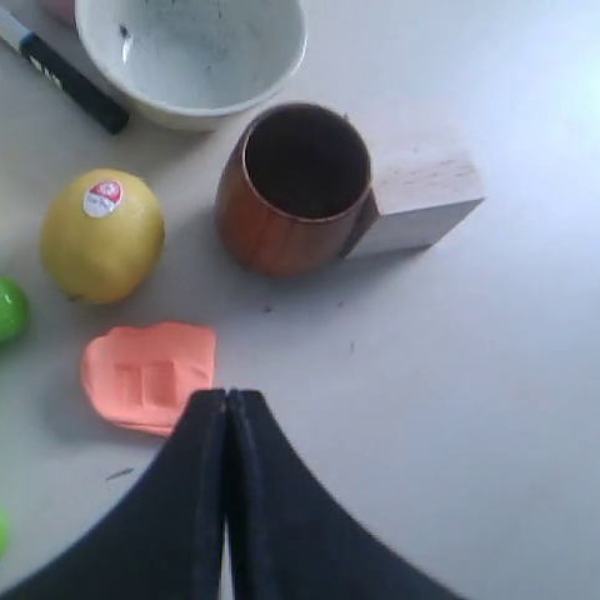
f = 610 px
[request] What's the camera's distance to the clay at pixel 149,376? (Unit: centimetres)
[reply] 31.5
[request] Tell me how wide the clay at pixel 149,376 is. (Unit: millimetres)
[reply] 66
